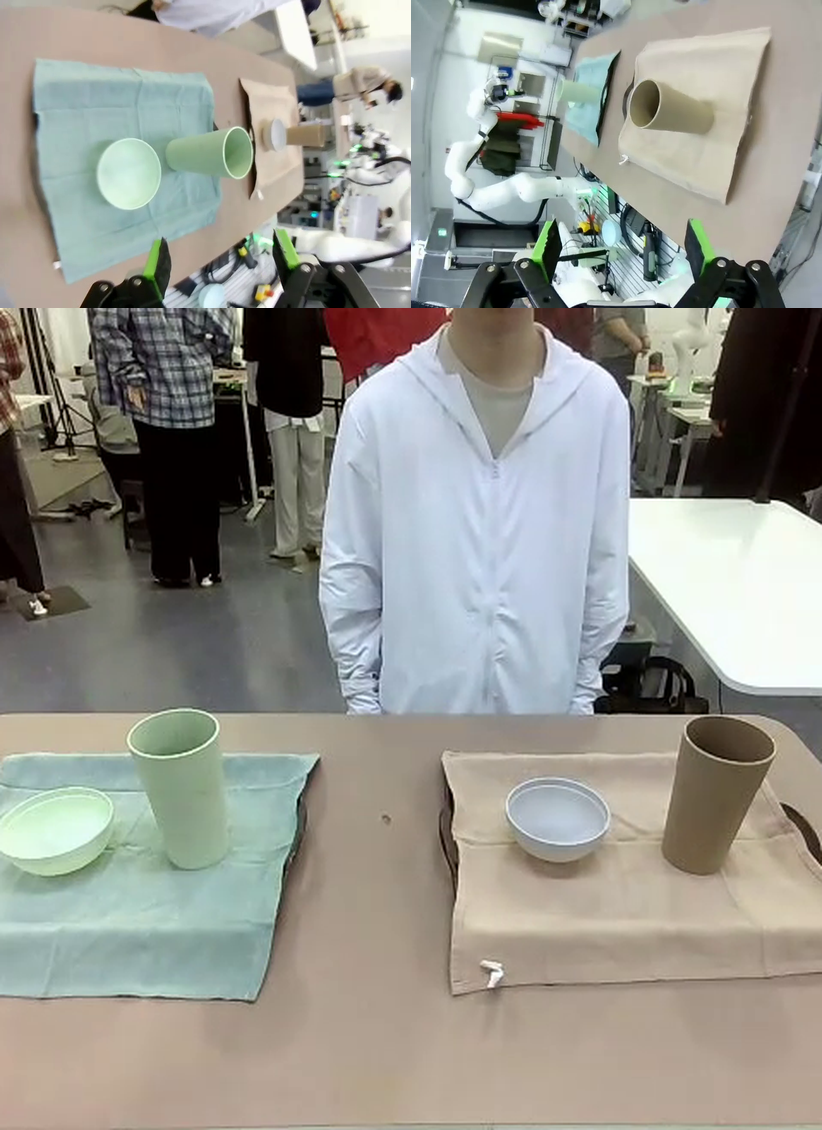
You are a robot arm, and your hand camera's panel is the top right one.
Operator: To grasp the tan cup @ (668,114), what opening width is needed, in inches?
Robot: 2.9 inches
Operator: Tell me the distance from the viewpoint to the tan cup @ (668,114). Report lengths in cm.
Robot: 36.8 centimetres
